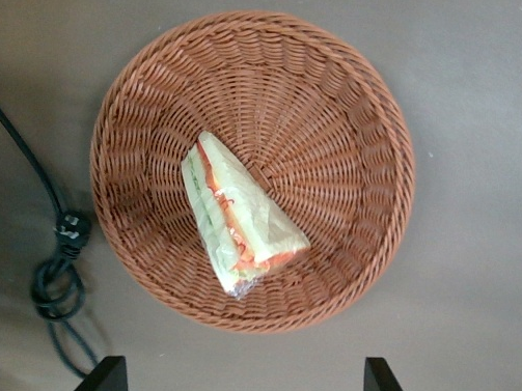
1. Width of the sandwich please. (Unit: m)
Approx. 0.073 meters.
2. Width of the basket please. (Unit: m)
Approx. 0.291 meters.
